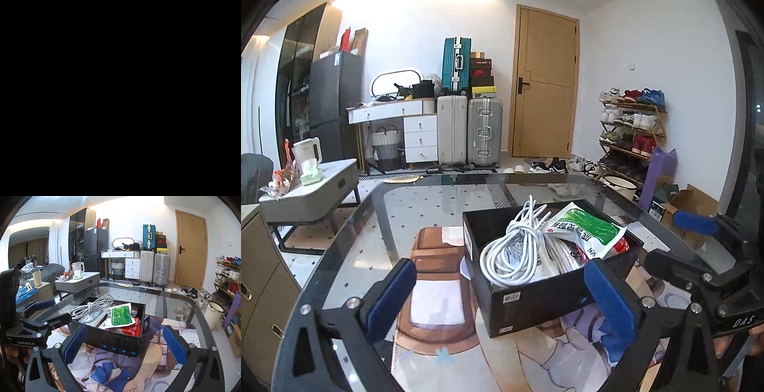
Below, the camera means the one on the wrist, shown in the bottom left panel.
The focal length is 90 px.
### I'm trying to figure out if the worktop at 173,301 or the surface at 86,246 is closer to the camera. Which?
The worktop at 173,301

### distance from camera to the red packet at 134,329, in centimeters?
Approximately 16.6 centimeters

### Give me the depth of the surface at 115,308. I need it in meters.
Approximately 0.215 meters

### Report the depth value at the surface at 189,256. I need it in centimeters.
Approximately 175.6 centimeters

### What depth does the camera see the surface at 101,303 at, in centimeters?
Approximately 23.3 centimeters

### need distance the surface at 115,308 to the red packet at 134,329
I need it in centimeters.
Approximately 7.1 centimeters

